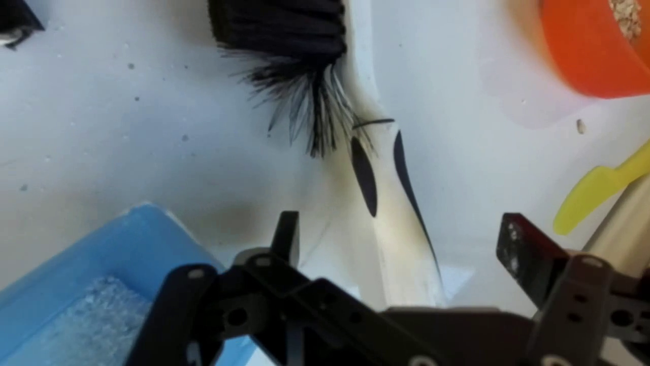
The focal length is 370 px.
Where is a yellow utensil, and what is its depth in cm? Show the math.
Pixel: (606, 179)
Edge pixels: (591, 171), (610, 196)
Apparent size = sqrt((610 - 591)^2 + (196 - 171)^2) = 31 px
True size ≈ 2.3 cm
Distance from the camera = focal length * true size / apparent size = 370 * 2.3 / 31 = 27.5 cm
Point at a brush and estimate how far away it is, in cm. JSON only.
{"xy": [305, 36], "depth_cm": 16.0}
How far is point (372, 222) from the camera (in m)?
0.180
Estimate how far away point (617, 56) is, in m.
0.222
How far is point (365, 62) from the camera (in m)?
0.173
